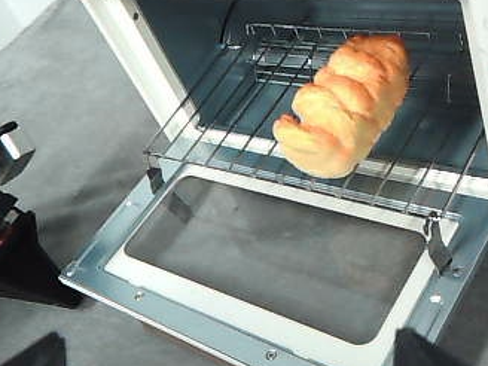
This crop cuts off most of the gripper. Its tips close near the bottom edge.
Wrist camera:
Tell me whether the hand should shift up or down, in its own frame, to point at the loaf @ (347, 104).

down

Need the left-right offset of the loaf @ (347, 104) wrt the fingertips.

right by 0.074 m

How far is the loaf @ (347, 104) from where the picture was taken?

about 0.412 m

